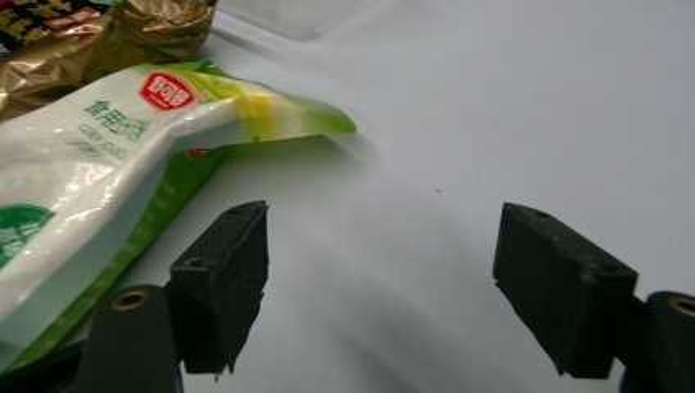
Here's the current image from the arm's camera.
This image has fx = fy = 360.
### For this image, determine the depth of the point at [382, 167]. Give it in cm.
Somewhere near 17.9 centimetres.

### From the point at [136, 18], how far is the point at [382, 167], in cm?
The distance is about 17.0 centimetres.

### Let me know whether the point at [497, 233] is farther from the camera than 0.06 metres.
yes

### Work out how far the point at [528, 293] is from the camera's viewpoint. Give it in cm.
Somewhere near 8.3 centimetres.

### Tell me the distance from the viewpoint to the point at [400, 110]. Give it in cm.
The camera is 20.6 centimetres from the point at [400, 110].

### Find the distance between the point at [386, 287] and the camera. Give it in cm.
Maybe 13.9 centimetres.

